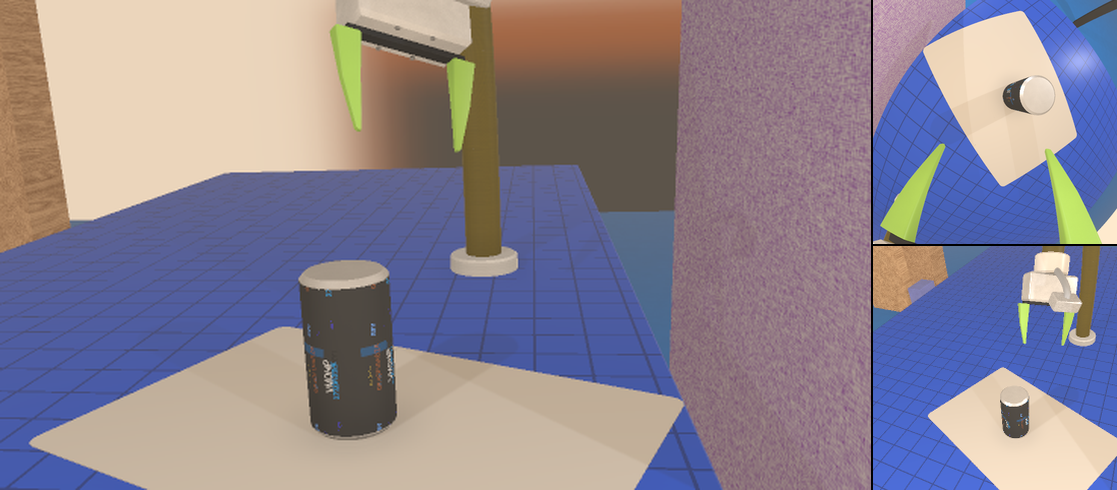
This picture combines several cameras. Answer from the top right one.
Operator: Measure how far the surface at column 1011, row 199 and the can @ column 1030, row 95 are from each other.
Robot: 33.2 centimetres
Operator: Which is farther out, the surface at column 1054, row 19 or the can @ column 1030, row 95?
Robot: the surface at column 1054, row 19
Operator: How far is the surface at column 1091, row 61 away from the surface at column 992, row 212?
Robot: 61.2 centimetres
Operator: Any idea how far the surface at column 966, row 1 is from the surface at column 1099, row 171?
Robot: 153.4 centimetres
